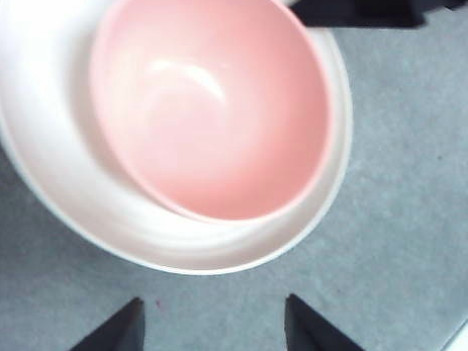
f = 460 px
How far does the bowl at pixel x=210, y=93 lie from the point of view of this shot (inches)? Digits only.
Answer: 11.4
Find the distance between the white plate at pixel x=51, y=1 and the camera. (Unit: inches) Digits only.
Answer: 9.7
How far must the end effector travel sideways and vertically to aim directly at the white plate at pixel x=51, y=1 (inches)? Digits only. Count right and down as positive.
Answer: [-3.5, -3.3]
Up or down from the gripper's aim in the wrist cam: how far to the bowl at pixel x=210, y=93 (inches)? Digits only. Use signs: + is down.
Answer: -1.3
